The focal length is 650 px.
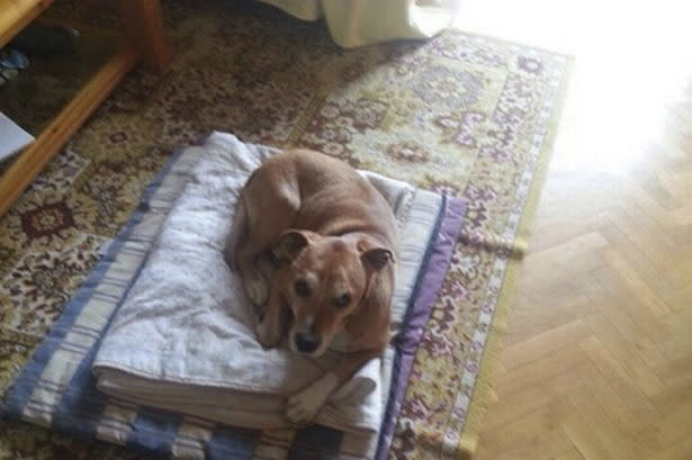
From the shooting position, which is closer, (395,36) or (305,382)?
(305,382)

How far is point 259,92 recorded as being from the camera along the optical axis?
250 centimetres

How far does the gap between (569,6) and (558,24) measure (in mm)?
228

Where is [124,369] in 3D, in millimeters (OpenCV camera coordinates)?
(-525, 331, 1547)

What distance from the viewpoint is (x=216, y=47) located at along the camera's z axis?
2678 millimetres

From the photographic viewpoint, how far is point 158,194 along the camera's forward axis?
6.74 feet

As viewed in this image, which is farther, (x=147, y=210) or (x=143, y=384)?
(x=147, y=210)

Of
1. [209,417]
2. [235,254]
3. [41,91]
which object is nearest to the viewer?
[209,417]

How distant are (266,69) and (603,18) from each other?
1696 mm

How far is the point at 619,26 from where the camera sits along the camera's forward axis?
3.11 m

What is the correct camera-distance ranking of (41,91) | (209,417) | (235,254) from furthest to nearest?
(41,91) → (235,254) → (209,417)

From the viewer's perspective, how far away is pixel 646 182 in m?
2.35

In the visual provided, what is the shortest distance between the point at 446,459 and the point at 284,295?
56 cm

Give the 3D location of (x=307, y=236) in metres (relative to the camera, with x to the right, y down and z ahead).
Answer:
(-0.09, 0.02, 1.56)

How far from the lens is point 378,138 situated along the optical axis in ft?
7.82

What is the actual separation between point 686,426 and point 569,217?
75 centimetres

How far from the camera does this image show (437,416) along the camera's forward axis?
5.46 feet

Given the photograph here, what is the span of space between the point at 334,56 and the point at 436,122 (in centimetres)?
55

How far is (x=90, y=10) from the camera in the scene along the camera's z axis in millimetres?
2758

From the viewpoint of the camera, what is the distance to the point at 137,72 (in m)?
2.52

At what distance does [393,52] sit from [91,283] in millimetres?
1605

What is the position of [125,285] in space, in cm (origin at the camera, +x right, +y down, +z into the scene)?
(-61, 15, 181)

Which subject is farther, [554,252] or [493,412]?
[554,252]
